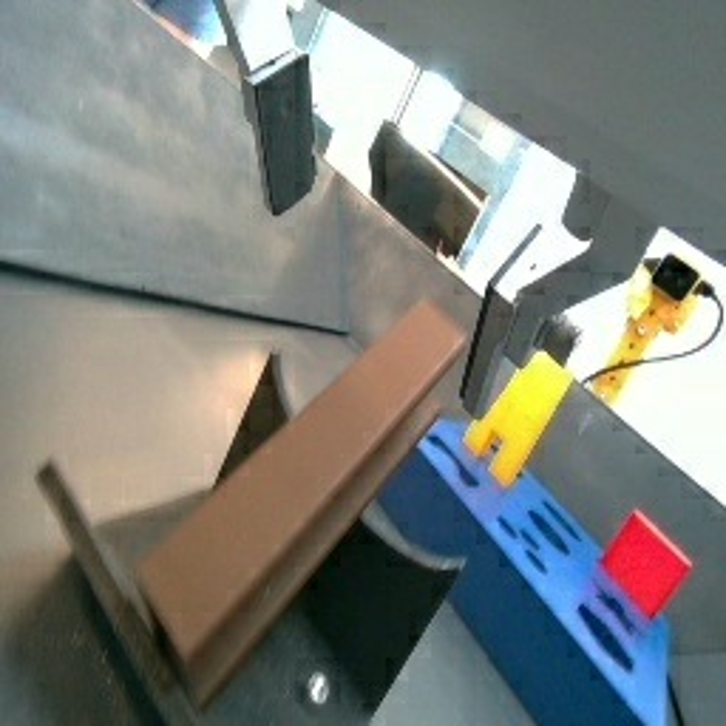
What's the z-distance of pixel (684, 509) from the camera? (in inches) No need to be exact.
20 in.
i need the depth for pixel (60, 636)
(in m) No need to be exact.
About 0.15 m from the camera.
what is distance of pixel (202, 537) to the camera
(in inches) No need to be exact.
5 in from the camera.
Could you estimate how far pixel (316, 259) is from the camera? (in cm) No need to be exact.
61 cm.
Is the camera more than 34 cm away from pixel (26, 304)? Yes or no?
no
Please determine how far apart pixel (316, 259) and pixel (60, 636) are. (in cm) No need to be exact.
Around 50 cm.
